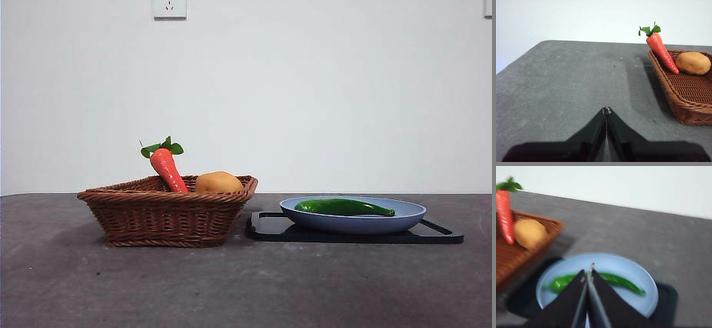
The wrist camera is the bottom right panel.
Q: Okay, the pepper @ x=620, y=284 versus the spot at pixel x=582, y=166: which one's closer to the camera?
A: the pepper @ x=620, y=284
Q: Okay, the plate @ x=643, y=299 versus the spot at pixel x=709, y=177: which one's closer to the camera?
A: the plate @ x=643, y=299
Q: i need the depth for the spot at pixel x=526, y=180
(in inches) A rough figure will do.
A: 35 in
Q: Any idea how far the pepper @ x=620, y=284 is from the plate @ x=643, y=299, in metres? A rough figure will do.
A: 0.05 m
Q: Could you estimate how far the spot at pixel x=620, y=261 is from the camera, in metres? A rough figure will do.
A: 0.51 m
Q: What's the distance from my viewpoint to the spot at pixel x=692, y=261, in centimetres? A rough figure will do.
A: 57 cm
